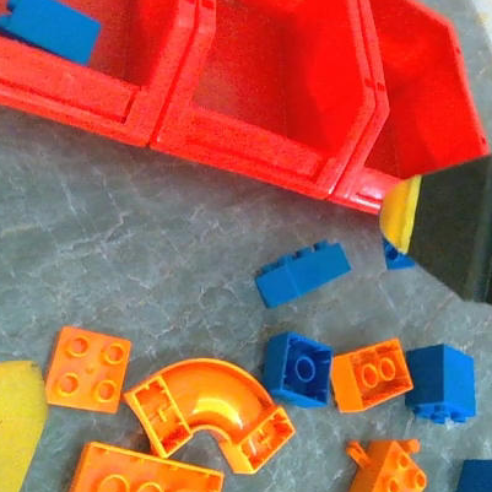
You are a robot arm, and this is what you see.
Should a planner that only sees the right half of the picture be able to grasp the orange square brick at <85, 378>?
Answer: no
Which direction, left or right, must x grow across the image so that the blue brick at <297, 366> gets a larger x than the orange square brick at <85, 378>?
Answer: right
